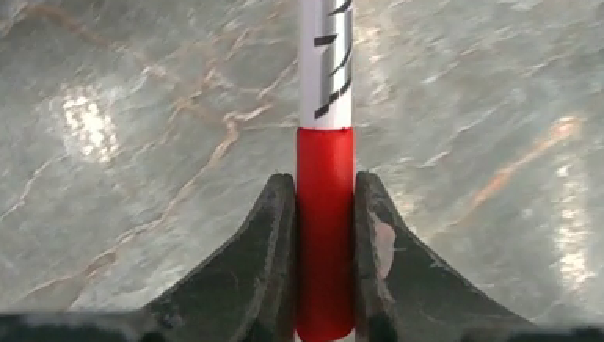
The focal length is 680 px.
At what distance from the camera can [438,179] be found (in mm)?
243

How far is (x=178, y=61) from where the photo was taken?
0.617 ft

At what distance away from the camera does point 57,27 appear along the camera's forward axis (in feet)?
0.566

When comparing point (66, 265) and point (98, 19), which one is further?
point (66, 265)

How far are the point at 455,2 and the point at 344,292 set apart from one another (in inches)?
4.66

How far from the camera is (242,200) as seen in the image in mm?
218

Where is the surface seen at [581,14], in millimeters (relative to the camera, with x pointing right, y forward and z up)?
(98, 229, 55)

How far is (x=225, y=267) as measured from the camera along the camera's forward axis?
9.5cm

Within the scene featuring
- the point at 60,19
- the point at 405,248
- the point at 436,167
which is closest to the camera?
the point at 405,248

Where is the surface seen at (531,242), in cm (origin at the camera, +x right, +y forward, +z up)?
(9.4, 27.8, -2.9)

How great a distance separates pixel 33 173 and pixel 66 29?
0.139 ft

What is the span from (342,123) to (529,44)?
13.1cm

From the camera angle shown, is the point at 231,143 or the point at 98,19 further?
the point at 231,143

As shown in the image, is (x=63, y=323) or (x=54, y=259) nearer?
(x=63, y=323)

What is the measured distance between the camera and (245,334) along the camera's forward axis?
0.069 meters

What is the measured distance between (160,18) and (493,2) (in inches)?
4.20

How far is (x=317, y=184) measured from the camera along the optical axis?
12.4cm

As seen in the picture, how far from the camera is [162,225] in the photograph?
213 mm

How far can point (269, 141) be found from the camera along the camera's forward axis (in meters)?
0.211

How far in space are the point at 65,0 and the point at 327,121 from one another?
87mm

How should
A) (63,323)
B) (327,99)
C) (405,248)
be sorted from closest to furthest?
(63,323) < (405,248) < (327,99)

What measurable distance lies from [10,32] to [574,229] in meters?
0.228

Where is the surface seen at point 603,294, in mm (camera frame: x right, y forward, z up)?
(140, 314, -57)
